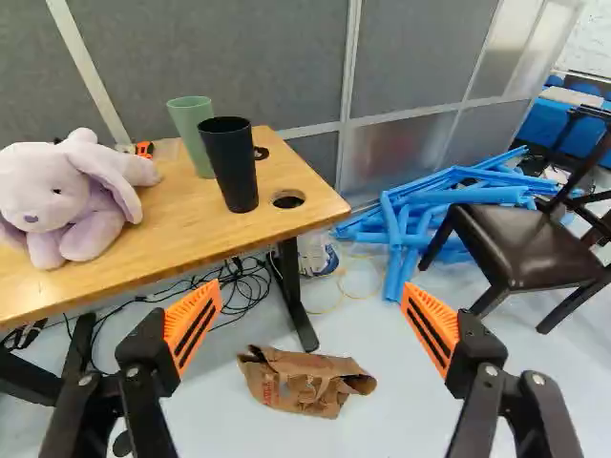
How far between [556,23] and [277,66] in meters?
1.858

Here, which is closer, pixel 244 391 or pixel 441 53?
pixel 244 391

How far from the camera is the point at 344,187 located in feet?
4.404

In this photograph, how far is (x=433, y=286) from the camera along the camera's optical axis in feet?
3.930

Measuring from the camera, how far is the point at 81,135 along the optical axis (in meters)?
0.417

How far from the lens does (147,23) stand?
611 mm

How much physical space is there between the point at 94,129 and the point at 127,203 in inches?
21.13

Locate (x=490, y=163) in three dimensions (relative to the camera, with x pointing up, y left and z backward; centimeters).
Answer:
(53.6, -126.0, -162.6)

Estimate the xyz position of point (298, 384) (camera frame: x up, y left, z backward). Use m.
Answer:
(-0.419, 0.046, -0.653)

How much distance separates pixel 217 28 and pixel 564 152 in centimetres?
261.2

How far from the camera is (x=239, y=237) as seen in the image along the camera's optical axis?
42.7 cm

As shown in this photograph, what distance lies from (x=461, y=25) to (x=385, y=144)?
2.023 ft

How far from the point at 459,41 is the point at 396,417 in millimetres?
1693

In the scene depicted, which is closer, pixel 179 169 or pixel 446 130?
pixel 179 169

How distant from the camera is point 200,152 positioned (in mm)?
517

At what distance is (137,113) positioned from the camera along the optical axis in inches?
28.25

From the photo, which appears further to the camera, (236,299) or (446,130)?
(446,130)

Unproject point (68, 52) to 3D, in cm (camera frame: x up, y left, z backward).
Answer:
(49.0, 65.0, -56.5)

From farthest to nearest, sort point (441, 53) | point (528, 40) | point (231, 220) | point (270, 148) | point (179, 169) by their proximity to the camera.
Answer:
point (528, 40) → point (441, 53) → point (270, 148) → point (179, 169) → point (231, 220)

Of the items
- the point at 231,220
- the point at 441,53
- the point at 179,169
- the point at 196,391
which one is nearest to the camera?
the point at 231,220

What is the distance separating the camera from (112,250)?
0.395 m

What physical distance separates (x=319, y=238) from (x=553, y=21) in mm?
1972

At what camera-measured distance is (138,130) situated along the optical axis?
2.450 feet
